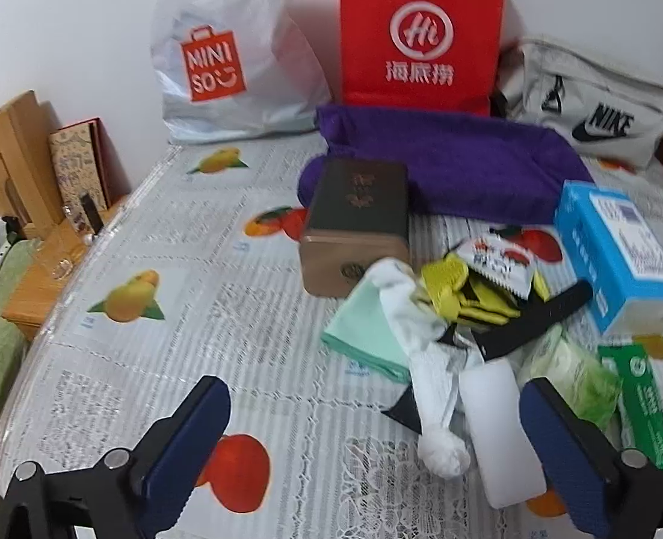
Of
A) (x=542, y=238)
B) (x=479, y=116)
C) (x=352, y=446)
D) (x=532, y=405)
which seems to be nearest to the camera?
(x=532, y=405)

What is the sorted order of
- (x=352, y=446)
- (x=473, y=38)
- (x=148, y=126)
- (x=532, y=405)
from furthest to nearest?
(x=148, y=126) > (x=473, y=38) > (x=352, y=446) > (x=532, y=405)

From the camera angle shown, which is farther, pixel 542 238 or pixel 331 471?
pixel 542 238

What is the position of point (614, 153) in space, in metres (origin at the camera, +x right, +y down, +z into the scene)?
(0.462, -0.198, 0.458)

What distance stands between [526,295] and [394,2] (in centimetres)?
41.8

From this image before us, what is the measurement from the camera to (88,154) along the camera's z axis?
2.200ft

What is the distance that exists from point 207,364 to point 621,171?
0.643 meters

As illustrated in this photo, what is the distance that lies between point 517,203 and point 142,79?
0.706 m

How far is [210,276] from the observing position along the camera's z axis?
326mm

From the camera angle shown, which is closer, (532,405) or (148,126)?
(532,405)

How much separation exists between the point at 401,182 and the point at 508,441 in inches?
8.81

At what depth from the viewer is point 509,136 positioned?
480 mm

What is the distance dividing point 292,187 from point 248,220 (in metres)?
0.071

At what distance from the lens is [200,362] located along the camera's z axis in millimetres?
264

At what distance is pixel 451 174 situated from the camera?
16.51 inches

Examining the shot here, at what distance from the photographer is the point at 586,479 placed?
56 mm

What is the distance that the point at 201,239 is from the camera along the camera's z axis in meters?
0.363

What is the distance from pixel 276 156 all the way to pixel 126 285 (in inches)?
10.12

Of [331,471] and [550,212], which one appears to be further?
[550,212]

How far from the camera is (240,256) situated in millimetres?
343

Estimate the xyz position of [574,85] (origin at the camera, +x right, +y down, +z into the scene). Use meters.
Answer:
(0.358, -0.287, 0.421)

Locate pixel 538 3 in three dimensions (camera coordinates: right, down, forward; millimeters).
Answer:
(338, -468, 440)

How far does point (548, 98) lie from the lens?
449 millimetres
